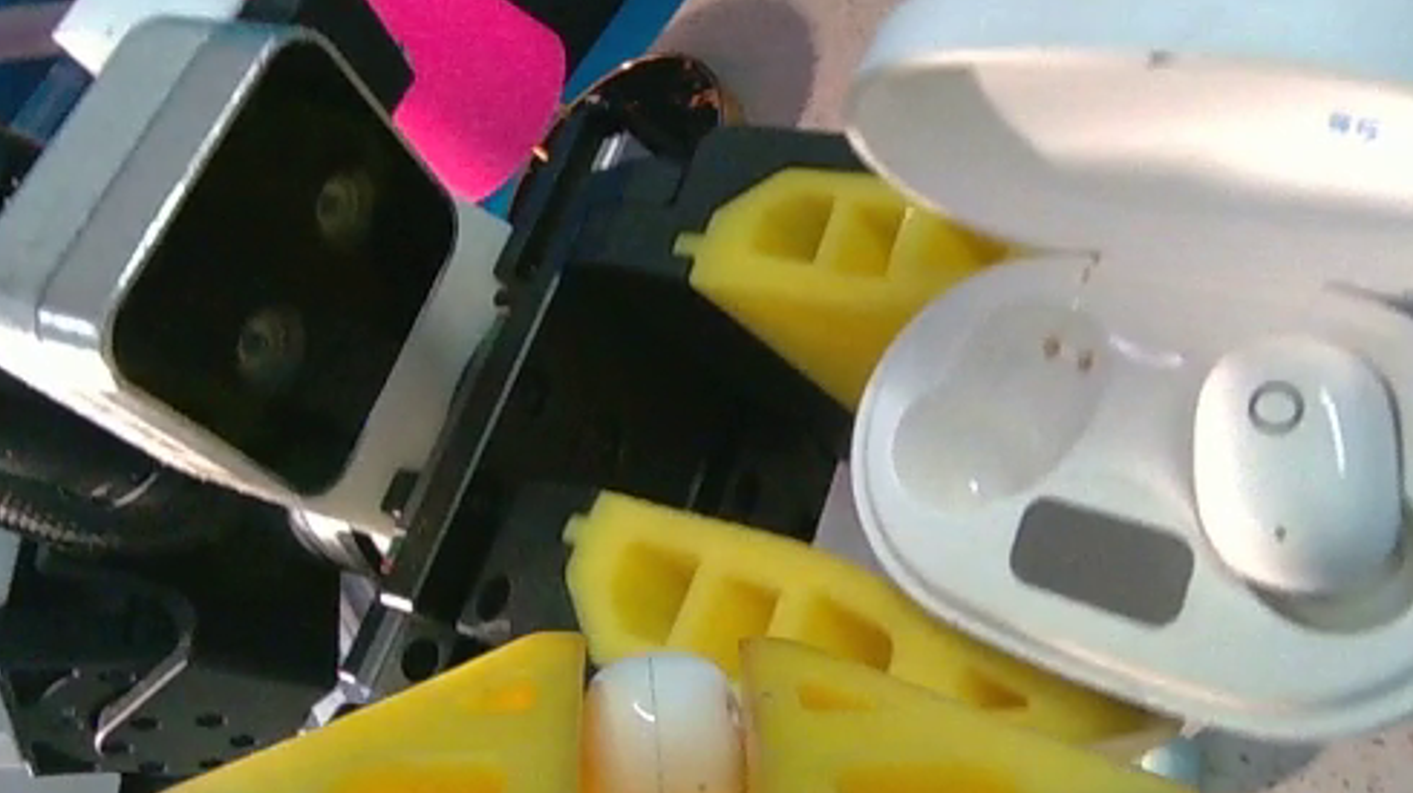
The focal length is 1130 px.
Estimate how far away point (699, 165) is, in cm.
15.8
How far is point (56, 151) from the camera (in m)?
0.12
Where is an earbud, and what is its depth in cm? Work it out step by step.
Location: (1296, 454)
Endpoints: (1297, 338), (1297, 595)
Span in the image = 595 − 338 = 257 px
Real span ≈ 2.1 cm
Depth = focal length × real span / span in the image = 1130 × 2.1 / 257 = 9.2 cm
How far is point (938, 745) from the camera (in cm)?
7.1
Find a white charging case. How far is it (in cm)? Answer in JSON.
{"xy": [1232, 157], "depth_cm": 8.9}
